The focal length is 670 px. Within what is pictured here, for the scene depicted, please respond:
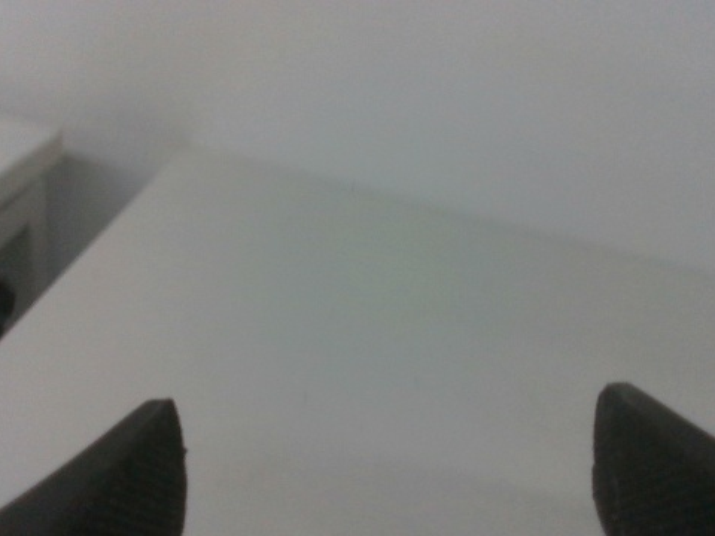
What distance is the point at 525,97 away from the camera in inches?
22.76

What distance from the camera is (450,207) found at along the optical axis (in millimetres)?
635

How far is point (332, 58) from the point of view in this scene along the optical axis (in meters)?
0.580

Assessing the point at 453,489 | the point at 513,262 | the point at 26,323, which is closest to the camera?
the point at 453,489

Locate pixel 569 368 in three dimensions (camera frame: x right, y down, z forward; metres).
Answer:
(0.146, 0.069, 0.461)

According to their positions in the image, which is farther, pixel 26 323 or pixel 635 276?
pixel 635 276

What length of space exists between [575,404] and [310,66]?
354 mm

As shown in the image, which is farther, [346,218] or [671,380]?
[346,218]

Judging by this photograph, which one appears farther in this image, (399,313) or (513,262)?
(513,262)

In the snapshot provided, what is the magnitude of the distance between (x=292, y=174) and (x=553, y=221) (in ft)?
0.817

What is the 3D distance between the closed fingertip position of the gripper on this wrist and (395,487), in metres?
0.239

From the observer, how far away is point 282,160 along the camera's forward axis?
63.2 cm

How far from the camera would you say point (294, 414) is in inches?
14.76

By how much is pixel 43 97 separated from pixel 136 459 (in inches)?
24.31

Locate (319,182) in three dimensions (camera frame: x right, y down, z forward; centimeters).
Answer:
(-3.6, -8.1, 63.8)

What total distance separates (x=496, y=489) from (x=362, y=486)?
0.238ft

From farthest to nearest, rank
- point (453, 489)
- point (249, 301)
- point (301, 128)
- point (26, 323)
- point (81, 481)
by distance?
point (301, 128), point (249, 301), point (26, 323), point (453, 489), point (81, 481)

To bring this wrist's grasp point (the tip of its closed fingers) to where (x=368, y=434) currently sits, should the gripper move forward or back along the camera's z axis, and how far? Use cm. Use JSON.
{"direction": "forward", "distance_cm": 25.3}

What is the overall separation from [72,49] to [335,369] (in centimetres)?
39.9

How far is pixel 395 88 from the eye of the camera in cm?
58.6

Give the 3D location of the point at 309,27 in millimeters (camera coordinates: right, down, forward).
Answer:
(-41, -202, 570)

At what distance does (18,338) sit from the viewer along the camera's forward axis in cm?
38.5

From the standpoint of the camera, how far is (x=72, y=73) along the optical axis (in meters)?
0.616

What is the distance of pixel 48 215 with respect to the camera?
0.687 metres

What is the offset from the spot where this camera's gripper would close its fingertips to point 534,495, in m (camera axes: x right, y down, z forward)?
(0.087, 0.090, 0.238)

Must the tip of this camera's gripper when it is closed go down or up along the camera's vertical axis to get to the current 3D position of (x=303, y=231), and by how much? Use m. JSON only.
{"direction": "up", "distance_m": 0.061}

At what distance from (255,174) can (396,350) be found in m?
0.259
